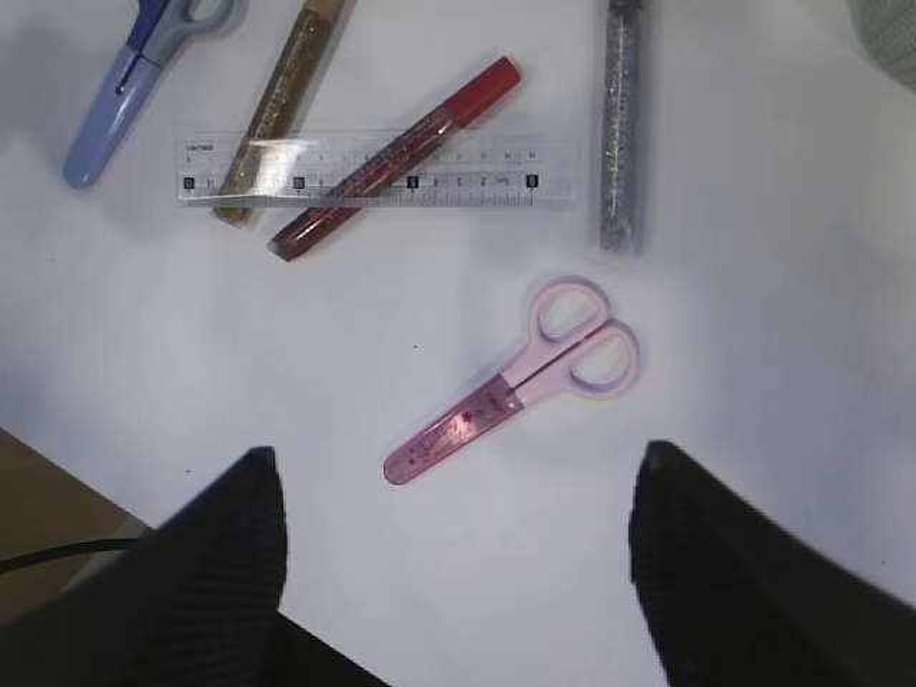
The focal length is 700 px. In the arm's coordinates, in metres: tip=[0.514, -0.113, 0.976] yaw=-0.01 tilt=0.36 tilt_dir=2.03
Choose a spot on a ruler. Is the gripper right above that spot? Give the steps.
Ruler: at (513, 171)
Going straight down, the gripper lands at: (518, 330)
Offset right in the image ≈ -0.003 m
Offset up in the image ≈ 0.066 m
Image right, in the arm's axes = (cos(yaw), sin(yaw)) = (cos(-0.01), sin(-0.01)) = (1.000, -0.010)
Image up, in the arm's axes = (-sin(yaw), cos(yaw)) = (0.010, 1.000)
Move = offset right × image right + offset up × image up = -0.003 × (1.000, -0.010) + 0.066 × (0.010, 1.000) = (-0.002, 0.066) m
Goal = tip + move = (0.514, -0.113) + (-0.002, 0.066) = (0.512, -0.047) m
Length of the move = √((-0.002)² + 0.066²) = 0.066 m
Lined up (within 0.02 m)? 0.066 ≥ 0.02, so no
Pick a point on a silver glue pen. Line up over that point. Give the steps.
Silver glue pen: at (621, 236)
Going straight down, the gripper lands at: (518, 330)
Offset right in the image ≈ 0.043 m
Offset up in the image ≈ 0.039 m
Image right, in the arm's axes = (cos(yaw), sin(yaw)) = (cos(-0.01), sin(-0.01)) = (1.000, -0.010)
Image up, in the arm's axes = (-sin(yaw), cos(yaw)) = (0.010, 1.000)
Move = offset right × image right + offset up × image up = 0.043 × (1.000, -0.010) + 0.039 × (0.010, 1.000) = (0.043, 0.039) m
Goal = tip + move = (0.514, -0.113) + (0.043, 0.039) = (0.557, -0.074) m
Length of the move = √(0.043² + 0.039²) = 0.058 m
Already lined up (within 0.02 m)? 0.058 ≥ 0.02, so no
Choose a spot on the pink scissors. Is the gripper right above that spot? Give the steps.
Pink scissors: at (541, 371)
Going straight down, the gripper lands at: (518, 330)
Offset right in the image ≈ 0.010 m
Offset up in the image ≈ -0.017 m
Image right, in the arm's axes = (cos(yaw), sin(yaw)) = (cos(-0.01), sin(-0.01)) = (1.000, -0.010)
Image up, in the arm's axes = (-sin(yaw), cos(yaw)) = (0.010, 1.000)
Move = offset right × image right + offset up × image up = 0.010 × (1.000, -0.010) + (-0.017) × (0.010, 1.000) = (0.010, -0.017) m
Goal = tip + move = (0.514, -0.113) + (0.010, -0.017) = (0.524, -0.130) m
Length of the move = √(0.010² + (-0.017)²) = 0.01972 m
Lined up (within 0.02 m)? 0.01972 < 0.02, so yes
